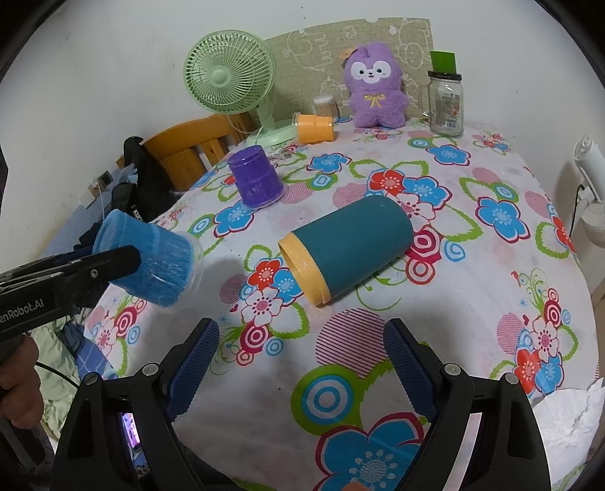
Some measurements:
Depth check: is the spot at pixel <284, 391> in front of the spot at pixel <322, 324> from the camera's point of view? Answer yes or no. yes
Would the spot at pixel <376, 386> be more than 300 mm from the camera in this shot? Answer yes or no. no
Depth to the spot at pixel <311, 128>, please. 421 mm
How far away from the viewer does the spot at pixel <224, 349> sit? 196 mm
